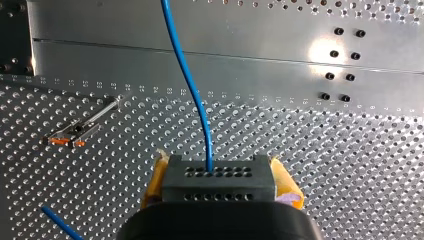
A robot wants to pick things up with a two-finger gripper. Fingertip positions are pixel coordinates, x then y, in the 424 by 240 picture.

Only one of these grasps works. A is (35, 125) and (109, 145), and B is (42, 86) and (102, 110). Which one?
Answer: A

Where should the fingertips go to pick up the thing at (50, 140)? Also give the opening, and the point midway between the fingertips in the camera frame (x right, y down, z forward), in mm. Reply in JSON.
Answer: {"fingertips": [[74, 112], [74, 153]], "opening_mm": 46, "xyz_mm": [-146, 6, 317]}

